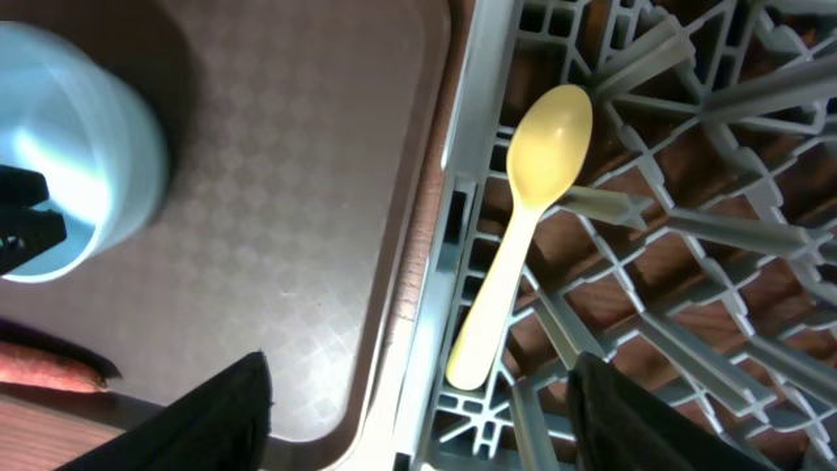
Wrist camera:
**Question:** If the goal is to get the carrot nearer the photo's vertical midline, should I tap its right or left side?
**Answer:** left

**Question:** Should an alarm that triggers when the light blue cup is right of the gripper in the camera view stay silent?
**Answer:** yes

**Question:** If you cut the picture in two and binned the half without the light blue cup, which half, right or left, did you bin?
**Answer:** right

